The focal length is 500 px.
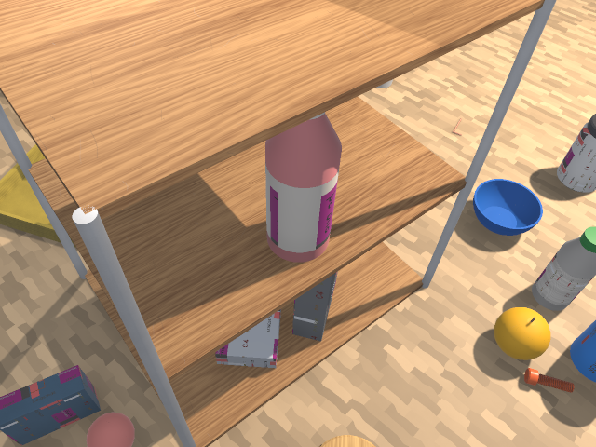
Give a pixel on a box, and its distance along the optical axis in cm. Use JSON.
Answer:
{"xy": [47, 405], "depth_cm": 51.0}

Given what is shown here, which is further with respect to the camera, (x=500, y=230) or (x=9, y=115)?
(x=9, y=115)

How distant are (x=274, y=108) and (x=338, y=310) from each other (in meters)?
0.42

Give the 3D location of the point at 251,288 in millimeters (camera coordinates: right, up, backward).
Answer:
(-40, -57, -439)

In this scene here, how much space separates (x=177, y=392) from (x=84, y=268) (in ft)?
0.71

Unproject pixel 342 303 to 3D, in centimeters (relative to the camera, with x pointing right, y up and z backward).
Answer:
(5.8, -10.5, -66.2)

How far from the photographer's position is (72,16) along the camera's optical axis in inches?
13.20

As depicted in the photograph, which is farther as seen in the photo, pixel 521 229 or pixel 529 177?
pixel 529 177

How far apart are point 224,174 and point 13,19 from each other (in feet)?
0.79

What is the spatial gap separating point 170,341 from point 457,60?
2.917ft

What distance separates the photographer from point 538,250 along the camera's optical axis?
0.74 metres

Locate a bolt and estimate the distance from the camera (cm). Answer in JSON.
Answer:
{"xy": [546, 380], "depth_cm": 59.9}

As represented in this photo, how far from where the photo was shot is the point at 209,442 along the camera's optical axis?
0.55 meters

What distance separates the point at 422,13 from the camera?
35.5cm

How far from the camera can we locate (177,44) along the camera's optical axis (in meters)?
0.32

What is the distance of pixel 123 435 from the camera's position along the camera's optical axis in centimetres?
51.6

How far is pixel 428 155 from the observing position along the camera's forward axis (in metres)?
0.56

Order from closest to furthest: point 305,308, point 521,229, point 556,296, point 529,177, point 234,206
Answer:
point 234,206 < point 305,308 < point 556,296 < point 521,229 < point 529,177

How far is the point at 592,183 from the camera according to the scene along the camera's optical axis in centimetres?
79.5

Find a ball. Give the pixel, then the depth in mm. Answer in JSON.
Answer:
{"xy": [111, 431], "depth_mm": 511}

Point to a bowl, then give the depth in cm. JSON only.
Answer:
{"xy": [507, 207], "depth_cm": 78.2}
